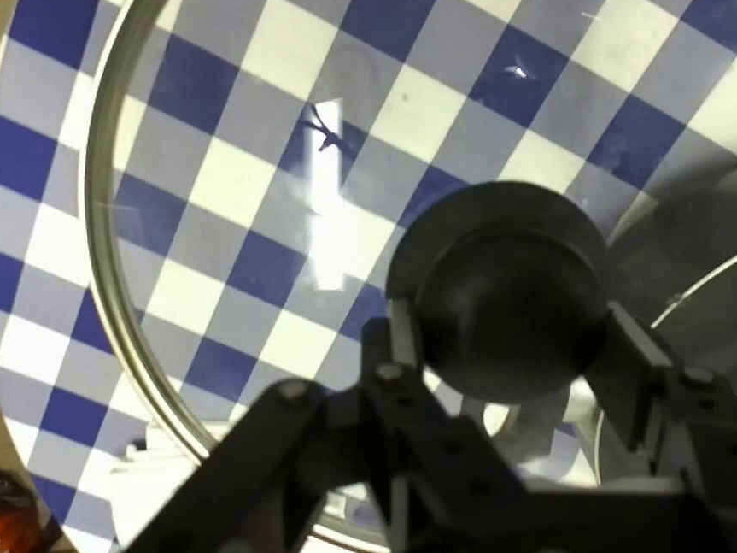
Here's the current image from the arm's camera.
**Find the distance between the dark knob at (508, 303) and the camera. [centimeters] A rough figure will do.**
15 centimeters

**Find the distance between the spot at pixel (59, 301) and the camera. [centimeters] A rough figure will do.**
42 centimeters

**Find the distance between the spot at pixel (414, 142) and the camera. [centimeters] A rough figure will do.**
37 centimeters

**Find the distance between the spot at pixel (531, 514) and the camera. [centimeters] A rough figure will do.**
8 centimeters

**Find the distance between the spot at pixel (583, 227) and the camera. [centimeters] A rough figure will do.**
16 centimeters

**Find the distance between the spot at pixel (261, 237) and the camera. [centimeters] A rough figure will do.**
40 centimeters

